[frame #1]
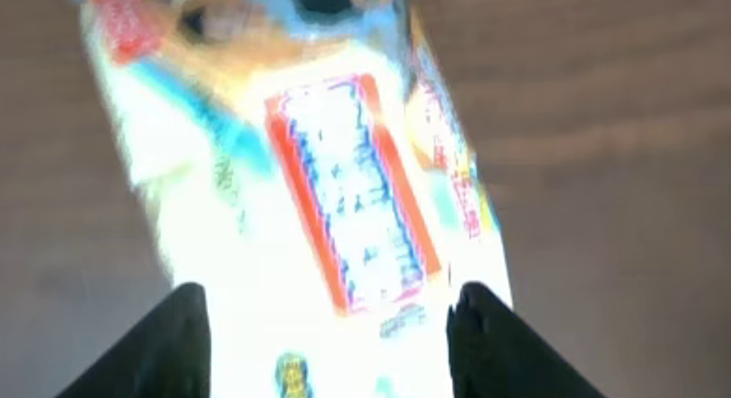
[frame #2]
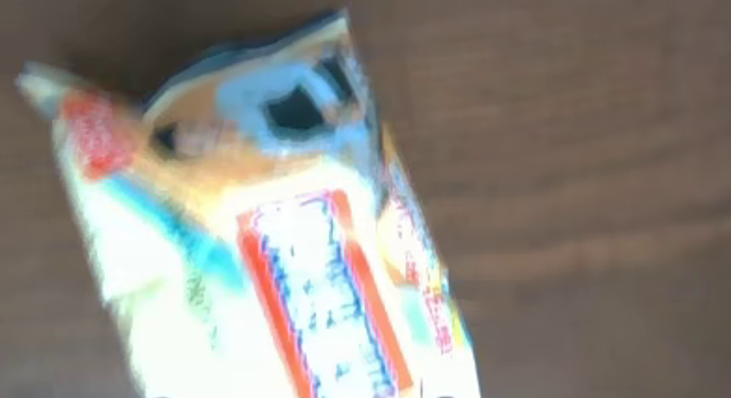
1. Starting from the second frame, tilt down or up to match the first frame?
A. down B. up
A.
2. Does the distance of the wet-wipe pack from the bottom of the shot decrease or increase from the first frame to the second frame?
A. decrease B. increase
A.
